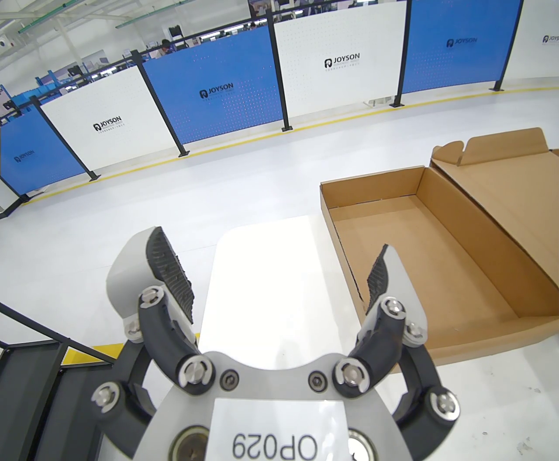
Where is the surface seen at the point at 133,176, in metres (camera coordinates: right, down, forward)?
(-1.698, -0.726, 2.518)

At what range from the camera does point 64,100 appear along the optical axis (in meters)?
2.175

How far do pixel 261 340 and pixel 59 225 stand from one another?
9.424ft

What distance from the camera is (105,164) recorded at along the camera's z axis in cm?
273.9

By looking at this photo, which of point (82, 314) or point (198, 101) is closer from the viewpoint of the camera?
point (82, 314)

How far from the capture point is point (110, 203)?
2.165m

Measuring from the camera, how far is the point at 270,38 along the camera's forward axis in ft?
6.612

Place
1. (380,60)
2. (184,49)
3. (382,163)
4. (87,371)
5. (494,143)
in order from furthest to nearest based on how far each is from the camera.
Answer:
(380,60)
(184,49)
(382,163)
(87,371)
(494,143)

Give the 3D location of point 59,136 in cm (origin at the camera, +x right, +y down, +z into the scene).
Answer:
(-264.7, -123.4, 241.4)

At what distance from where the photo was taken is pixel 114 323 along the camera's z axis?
3.817ft

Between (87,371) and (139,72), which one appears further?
(139,72)

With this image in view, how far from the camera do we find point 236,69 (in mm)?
2177

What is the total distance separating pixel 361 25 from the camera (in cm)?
198.5

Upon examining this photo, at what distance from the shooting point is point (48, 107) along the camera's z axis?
2195 mm

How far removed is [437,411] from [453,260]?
1.164 feet

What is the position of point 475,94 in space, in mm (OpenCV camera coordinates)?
(2575, -1768, 2386)

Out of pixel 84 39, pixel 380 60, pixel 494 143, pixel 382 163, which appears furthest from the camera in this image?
pixel 84 39

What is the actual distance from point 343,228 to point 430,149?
1928 millimetres

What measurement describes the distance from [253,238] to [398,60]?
3.045 metres

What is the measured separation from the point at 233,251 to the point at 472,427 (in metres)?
0.408

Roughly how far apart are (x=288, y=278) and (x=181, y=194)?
1.897 metres

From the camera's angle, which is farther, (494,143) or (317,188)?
(317,188)

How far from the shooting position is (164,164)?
100.73 inches
